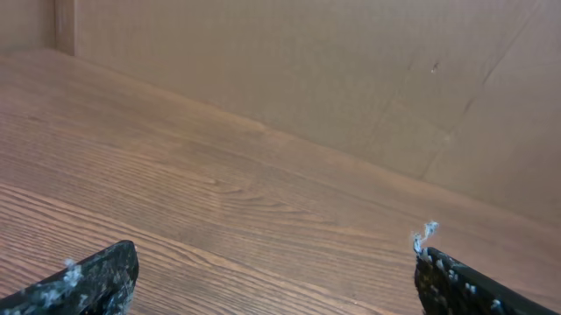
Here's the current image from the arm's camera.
Prompt: What's the depth of the spot at <47, 73> in this frame? A rough figure will do.
Response: Around 52 centimetres.

Prompt: What is the range offset of the spot at <184, 22> behind the spot at <287, 255>? A rough figure will do.
Response: Around 23 centimetres.

Prompt: Judging from the image, how far is the spot at <46, 252> from the spot at <223, 176>? A rough figure will do.
Response: Around 22 centimetres.

Prompt: the depth at the spot at <46, 252>? A rough figure will do.
Response: Around 25 centimetres.

